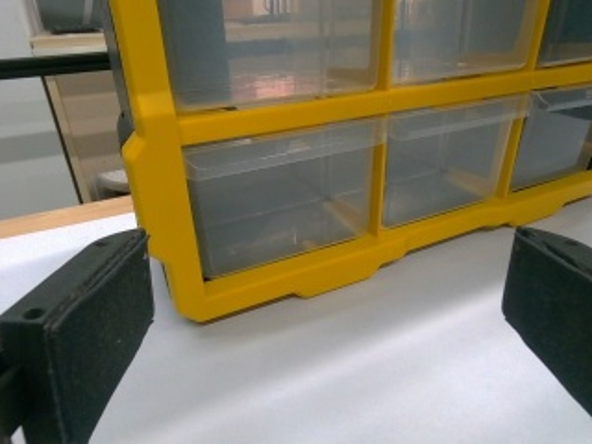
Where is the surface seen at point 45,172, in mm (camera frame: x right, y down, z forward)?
(-761, -149, 1189)

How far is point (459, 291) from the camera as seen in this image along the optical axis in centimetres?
26.1

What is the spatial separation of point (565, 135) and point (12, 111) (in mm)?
1293

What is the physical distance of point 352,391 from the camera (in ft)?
0.641

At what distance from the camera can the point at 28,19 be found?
40.97 inches

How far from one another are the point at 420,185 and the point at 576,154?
17.5 cm

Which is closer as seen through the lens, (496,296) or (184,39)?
(184,39)

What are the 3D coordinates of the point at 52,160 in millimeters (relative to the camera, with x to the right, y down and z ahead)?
(-736, -187, 1186)

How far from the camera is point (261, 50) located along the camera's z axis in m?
0.193

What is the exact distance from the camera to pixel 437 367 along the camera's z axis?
0.207 meters

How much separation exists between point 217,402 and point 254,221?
0.320ft

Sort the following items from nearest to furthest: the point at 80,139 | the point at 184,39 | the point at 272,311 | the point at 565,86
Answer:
the point at 184,39 < the point at 272,311 < the point at 565,86 < the point at 80,139

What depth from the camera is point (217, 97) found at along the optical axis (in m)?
0.191

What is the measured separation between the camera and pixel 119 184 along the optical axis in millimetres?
1291

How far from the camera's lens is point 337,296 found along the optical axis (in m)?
0.259

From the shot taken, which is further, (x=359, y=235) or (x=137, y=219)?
(x=359, y=235)

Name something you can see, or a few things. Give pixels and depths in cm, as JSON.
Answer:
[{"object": "organizer", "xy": [158, 158], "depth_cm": 17.7}]

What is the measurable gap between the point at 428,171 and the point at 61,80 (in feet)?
3.892
